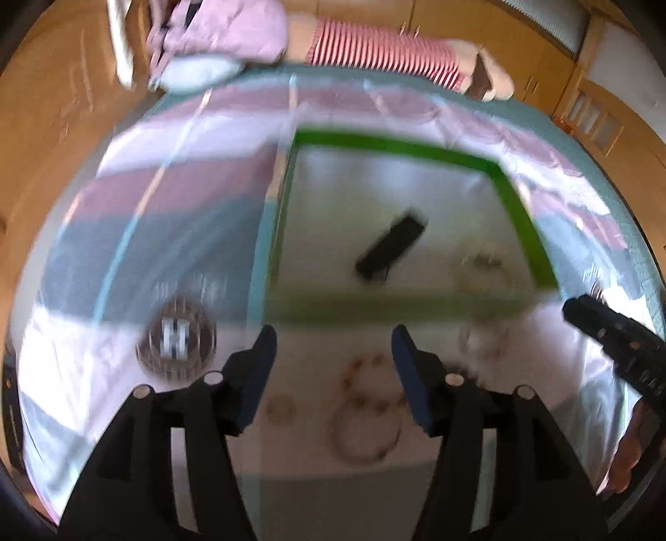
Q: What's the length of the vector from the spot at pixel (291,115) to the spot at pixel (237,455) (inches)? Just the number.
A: 18.6
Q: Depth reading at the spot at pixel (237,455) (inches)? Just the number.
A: 6.0
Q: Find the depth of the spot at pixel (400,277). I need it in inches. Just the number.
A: 9.9
